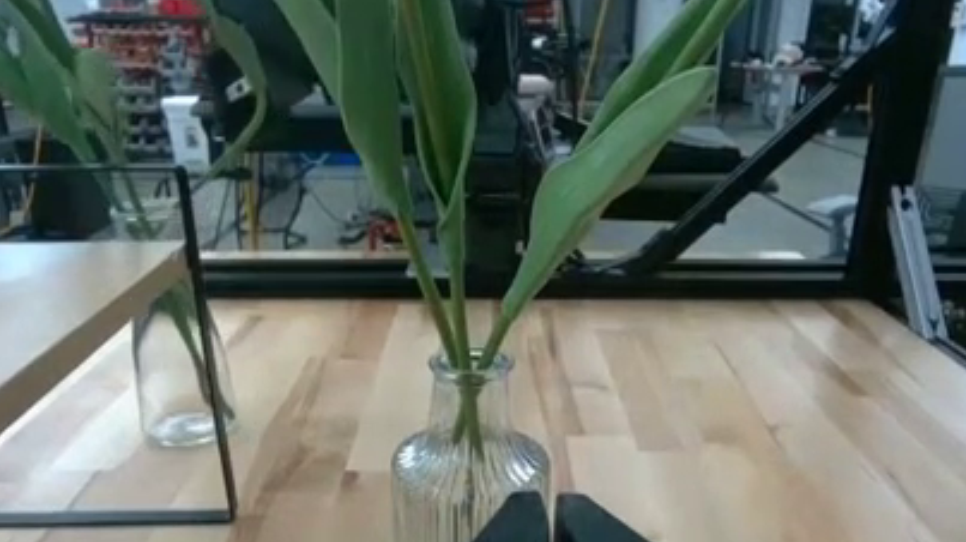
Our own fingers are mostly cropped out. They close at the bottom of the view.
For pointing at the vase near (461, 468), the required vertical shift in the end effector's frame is down.
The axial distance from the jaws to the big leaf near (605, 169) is 12.1 centimeters.
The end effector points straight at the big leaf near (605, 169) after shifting 2.3 centimeters right and 4.0 centimeters up.
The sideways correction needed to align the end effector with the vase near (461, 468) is 1.7 centimeters left.
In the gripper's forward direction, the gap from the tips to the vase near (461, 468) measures 13.9 centimeters.
